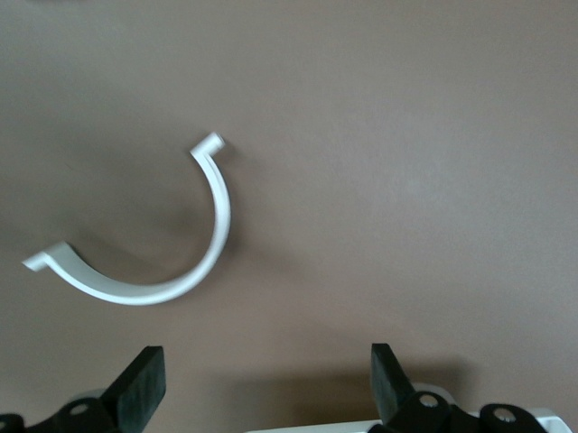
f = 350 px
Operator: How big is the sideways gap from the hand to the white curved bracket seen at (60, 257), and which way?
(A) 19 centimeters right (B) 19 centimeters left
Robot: (B) 19 centimeters left
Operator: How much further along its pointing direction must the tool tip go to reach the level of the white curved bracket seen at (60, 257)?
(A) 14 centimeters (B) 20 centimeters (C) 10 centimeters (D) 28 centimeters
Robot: (A) 14 centimeters
